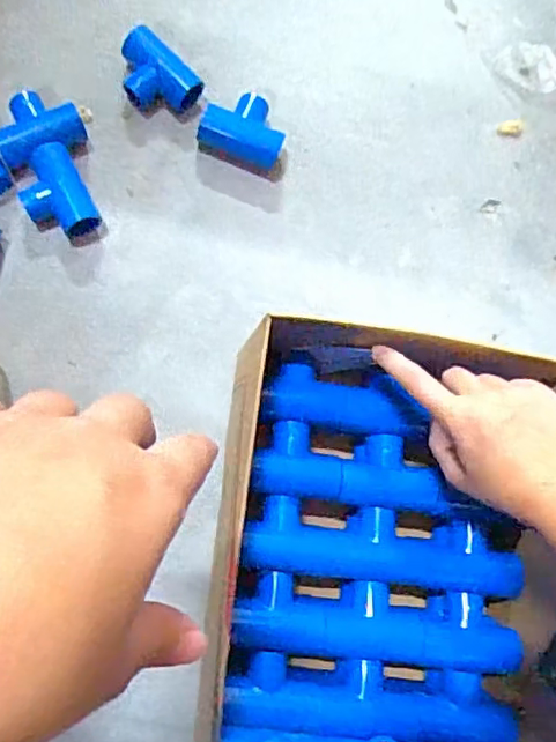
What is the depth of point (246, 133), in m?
0.547
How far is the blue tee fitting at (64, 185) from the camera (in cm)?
53.4
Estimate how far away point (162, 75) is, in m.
0.543
